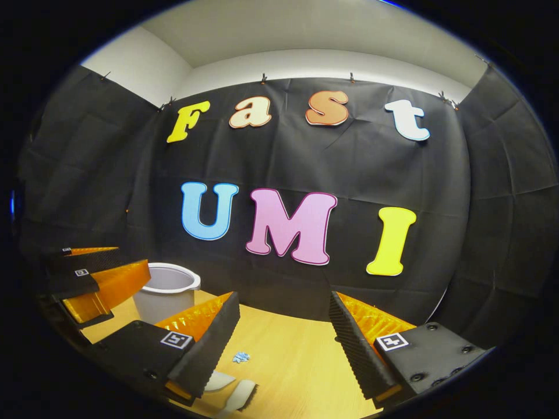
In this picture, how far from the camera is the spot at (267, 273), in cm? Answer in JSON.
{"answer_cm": 65.8}
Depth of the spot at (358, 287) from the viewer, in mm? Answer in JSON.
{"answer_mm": 576}
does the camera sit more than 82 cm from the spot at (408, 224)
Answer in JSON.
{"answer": false}
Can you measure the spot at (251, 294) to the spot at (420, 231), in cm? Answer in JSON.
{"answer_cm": 70.4}
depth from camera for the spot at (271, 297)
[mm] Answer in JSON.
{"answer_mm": 652}
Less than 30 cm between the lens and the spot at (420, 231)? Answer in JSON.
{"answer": false}
